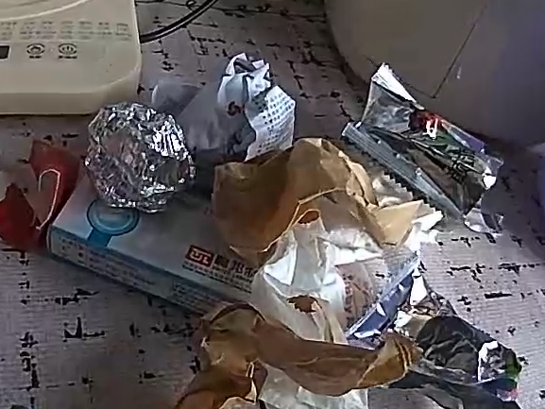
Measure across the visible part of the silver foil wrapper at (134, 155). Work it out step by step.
Actual size ~ 4.4 cm
Endpoints: (88, 149), (194, 164)
Size in the image = sqrt((194 - 88)**2 + (164 - 149)**2) = 107 px
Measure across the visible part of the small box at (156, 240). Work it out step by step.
Actual size ~ 3.9 cm
Endpoints: (138, 289), (171, 203)
Size in the image = sqrt((171 - 138)**2 + (289 - 203)**2) = 92 px
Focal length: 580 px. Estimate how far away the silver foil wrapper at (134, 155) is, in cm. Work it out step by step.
Depth = focal length * actual size / size in the image = 580 * 4.4 / 107 = 23.9 cm
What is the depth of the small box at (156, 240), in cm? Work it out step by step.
Depth = focal length * actual size / size in the image = 580 * 3.9 / 92 = 24.6 cm
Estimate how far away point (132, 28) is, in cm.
31.9
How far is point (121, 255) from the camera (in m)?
0.230
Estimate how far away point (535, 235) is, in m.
0.354
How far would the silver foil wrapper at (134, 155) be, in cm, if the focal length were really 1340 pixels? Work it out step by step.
Depth = focal length * actual size / size in the image = 1340 * 4.4 / 107 = 55.1 cm
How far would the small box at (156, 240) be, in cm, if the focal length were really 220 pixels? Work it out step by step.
Depth = focal length * actual size / size in the image = 220 * 3.9 / 92 = 9.3 cm
